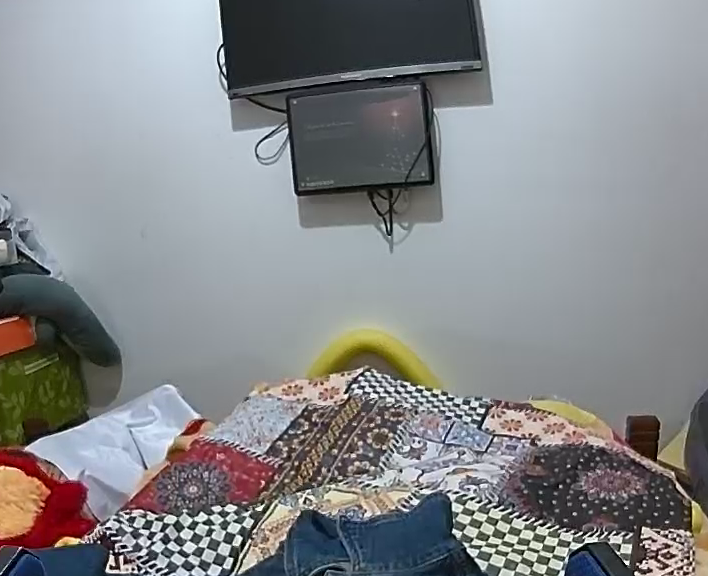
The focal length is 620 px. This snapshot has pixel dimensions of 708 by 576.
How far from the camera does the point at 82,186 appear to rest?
6.338 ft

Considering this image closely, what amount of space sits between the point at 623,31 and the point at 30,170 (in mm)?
1988

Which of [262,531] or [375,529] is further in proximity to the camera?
[262,531]

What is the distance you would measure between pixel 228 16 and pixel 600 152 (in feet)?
3.742

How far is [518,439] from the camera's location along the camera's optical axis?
934 millimetres

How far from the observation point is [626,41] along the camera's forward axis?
1.559 metres

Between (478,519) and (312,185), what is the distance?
1.229 metres

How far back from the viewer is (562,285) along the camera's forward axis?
170.9 cm

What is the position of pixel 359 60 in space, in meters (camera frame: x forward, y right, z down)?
(1.647, 0.024, -0.640)

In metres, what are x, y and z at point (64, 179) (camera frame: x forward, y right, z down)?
(1.938, -0.985, -0.399)

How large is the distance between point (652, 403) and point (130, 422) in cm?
147.7

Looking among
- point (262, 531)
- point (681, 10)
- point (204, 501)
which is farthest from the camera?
point (681, 10)

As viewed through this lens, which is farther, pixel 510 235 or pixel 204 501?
pixel 510 235

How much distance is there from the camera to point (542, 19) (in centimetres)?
159.5

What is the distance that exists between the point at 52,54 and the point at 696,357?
7.667ft

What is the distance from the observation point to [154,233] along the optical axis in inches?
75.34

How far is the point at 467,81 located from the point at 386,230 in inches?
19.54

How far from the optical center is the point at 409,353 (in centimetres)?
181.7

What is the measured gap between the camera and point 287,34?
65.77 inches

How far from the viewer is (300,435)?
96.4 cm

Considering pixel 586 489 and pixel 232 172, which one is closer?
pixel 586 489

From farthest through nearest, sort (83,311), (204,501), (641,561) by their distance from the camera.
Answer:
(83,311) > (204,501) > (641,561)

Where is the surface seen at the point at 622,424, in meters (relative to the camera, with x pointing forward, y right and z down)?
(1.729, 0.831, 0.394)
